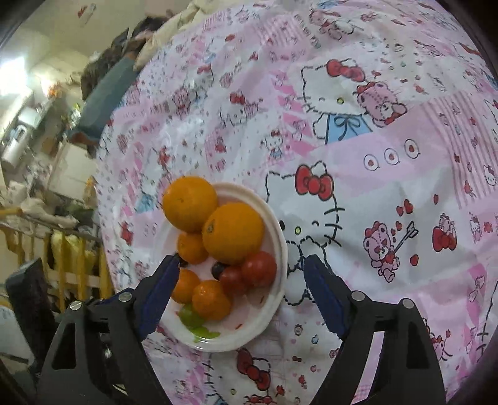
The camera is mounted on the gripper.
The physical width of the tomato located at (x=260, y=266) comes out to 0.03 m.
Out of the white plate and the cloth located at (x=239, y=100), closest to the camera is the white plate.
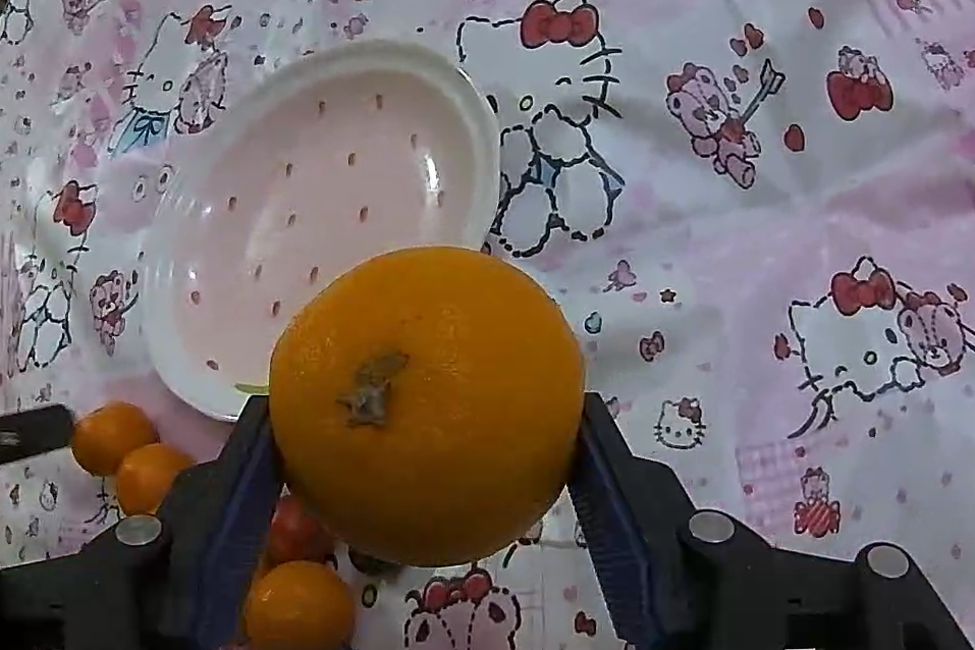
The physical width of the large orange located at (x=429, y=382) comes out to 0.05 m.
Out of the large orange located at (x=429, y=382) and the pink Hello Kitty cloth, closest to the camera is the large orange.
